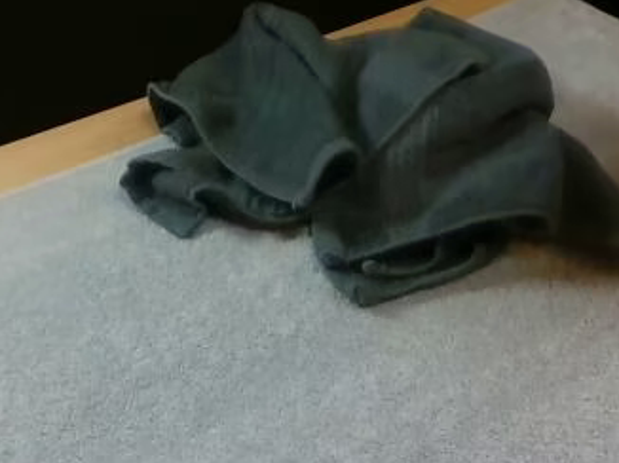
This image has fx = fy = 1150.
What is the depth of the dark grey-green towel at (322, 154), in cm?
66.6
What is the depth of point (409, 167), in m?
0.660
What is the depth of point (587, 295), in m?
0.608
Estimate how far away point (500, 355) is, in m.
0.575
